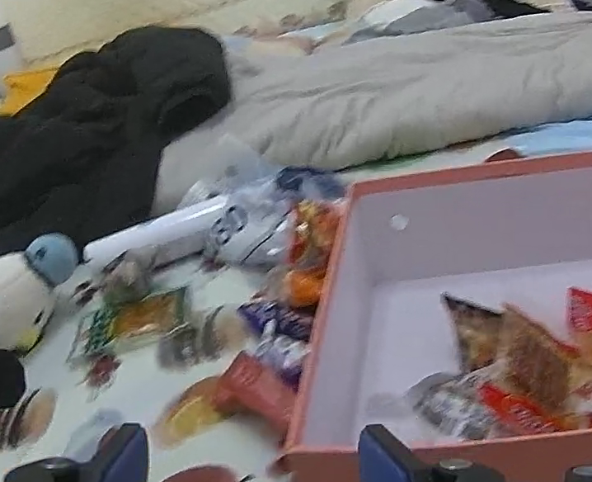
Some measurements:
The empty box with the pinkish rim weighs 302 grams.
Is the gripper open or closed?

The gripper is open.

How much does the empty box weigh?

The empty box weighs 302 grams.

Tell me the distance between the camera and the grey quilt located at (448,87). Report lengths in inches. A rough figure will do. Digits only.

36

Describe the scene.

An open box with a pinkish rim and a pale inside holds several small packets on the right. More packets and a white tube-shaped item lie on a patterned surface beside it. Behind them are a dark piece of fabric and a puffy grey-beige cover.

Which sits further from the lens, the point located at (2,301) or point (262,27)?

point (262,27)

delta depth the black coat located at (77,128) vs point (533,415) (inches)? A rough figure will do. Digits only.

21

